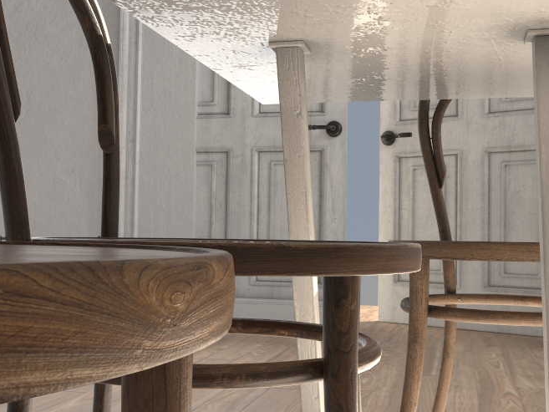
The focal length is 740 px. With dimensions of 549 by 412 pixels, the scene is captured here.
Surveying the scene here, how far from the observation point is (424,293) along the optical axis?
1257 millimetres

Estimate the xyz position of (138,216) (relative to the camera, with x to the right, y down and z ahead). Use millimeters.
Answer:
(-714, 57, 3886)

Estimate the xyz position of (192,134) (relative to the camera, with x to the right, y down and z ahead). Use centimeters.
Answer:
(-42, -37, 383)

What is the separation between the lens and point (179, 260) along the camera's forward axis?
21 centimetres

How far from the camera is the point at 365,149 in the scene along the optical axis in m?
44.9

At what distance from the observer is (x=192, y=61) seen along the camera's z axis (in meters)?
3.85

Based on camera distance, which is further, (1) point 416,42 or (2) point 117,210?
(1) point 416,42

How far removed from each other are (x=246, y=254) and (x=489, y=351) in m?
2.58

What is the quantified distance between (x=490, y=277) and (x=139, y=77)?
2068 millimetres

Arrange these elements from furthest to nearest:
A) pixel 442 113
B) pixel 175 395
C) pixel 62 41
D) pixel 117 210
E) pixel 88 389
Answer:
1. pixel 62 41
2. pixel 88 389
3. pixel 442 113
4. pixel 117 210
5. pixel 175 395

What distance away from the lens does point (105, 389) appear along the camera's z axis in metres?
0.98

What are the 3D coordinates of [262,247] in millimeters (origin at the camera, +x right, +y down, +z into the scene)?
(-10, 36, 639)

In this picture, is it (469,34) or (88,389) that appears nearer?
(469,34)

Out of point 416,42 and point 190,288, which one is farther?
point 416,42

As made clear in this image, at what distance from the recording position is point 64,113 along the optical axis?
13.2 feet

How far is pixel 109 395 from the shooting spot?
985 mm

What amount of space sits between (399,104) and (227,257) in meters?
3.81

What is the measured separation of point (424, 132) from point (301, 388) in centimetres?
63

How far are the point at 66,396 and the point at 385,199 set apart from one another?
2.32m

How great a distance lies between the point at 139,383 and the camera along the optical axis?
341mm

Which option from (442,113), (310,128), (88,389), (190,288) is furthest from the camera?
(310,128)

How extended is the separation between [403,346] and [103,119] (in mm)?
2326

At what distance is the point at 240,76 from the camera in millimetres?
1374
